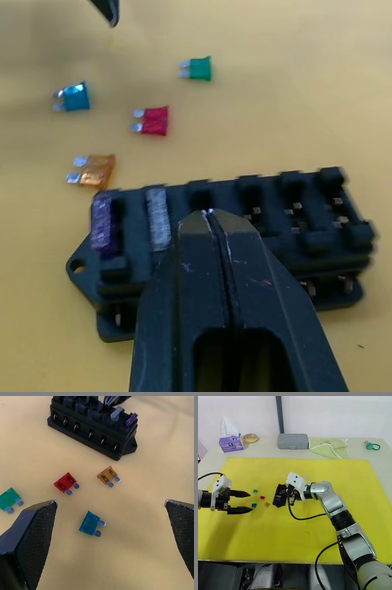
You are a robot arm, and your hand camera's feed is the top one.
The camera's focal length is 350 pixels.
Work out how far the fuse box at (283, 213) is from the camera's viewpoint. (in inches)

About 5.3in

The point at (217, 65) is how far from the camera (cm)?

About 22.1cm

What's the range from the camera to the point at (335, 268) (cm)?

About 12.9cm

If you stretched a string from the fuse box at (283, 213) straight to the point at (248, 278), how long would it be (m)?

About 0.073m

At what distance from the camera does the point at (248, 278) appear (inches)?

About 2.6in

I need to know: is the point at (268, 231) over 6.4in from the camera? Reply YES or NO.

NO

